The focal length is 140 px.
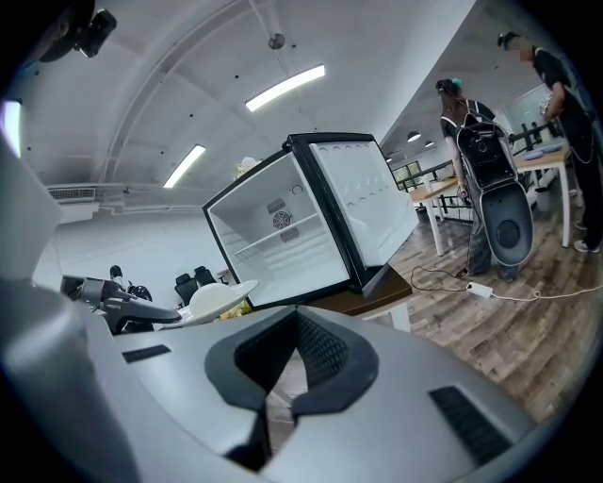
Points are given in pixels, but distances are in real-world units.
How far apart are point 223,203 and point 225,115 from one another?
10.113ft

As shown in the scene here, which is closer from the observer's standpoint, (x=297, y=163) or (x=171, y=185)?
(x=297, y=163)

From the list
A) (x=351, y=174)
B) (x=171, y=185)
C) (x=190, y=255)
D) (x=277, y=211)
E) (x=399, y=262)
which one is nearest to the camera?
(x=351, y=174)

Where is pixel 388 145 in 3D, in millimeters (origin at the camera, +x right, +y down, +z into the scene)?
(2679, -2832, 3510)

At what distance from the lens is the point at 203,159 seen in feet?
9.73

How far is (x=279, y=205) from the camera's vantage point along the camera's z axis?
645mm

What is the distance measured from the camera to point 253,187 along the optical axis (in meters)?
0.49

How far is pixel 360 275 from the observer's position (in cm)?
37.0

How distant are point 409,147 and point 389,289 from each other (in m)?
5.47

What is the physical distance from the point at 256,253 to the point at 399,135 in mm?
4899

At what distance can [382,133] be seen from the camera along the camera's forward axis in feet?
9.79

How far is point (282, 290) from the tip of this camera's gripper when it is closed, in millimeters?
471

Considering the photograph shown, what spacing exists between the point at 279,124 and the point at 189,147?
2.20 meters

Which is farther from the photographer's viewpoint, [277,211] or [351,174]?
[277,211]

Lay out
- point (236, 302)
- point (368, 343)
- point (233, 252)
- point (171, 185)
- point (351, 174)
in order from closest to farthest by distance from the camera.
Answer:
point (368, 343)
point (236, 302)
point (351, 174)
point (233, 252)
point (171, 185)

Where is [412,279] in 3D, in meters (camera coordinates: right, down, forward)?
(1.243, 0.463, 1.327)

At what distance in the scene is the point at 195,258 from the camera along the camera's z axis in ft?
11.32

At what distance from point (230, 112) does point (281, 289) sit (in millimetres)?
3385

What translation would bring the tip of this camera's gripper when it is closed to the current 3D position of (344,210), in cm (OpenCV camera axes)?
(11.9, -12.4, 25.0)

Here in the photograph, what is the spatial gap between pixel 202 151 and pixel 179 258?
2.72 meters

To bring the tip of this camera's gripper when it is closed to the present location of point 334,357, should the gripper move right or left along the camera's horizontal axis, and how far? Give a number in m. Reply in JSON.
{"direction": "right", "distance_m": 0.025}

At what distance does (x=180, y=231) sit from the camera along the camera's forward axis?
3322 mm

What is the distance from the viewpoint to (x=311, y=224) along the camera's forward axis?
0.63m

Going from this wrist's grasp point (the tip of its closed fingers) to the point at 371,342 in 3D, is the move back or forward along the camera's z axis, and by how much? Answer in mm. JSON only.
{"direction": "back", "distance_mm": 49}

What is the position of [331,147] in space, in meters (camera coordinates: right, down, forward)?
(0.093, -0.281, 0.394)

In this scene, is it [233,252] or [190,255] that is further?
[190,255]

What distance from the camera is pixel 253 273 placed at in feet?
1.96
